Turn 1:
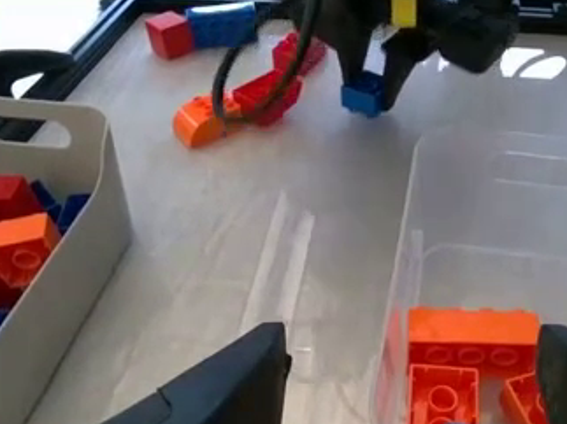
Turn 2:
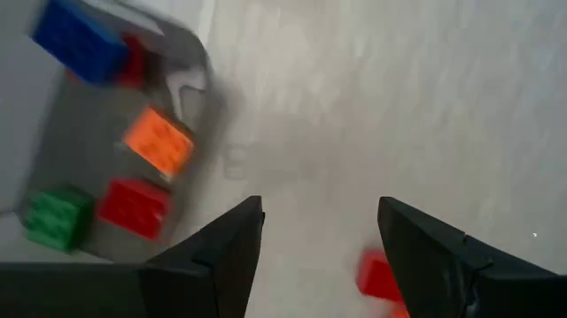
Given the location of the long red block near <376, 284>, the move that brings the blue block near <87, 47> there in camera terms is 19.5 centimeters to the right, 16.9 centimeters down and 5.8 centimeters forward.
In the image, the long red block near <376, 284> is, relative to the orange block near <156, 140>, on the right.
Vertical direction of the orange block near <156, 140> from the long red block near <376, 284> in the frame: up
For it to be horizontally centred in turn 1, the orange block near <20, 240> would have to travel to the right.
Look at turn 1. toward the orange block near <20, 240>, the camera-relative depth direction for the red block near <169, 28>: closer
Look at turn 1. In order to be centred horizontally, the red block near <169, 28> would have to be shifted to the right.
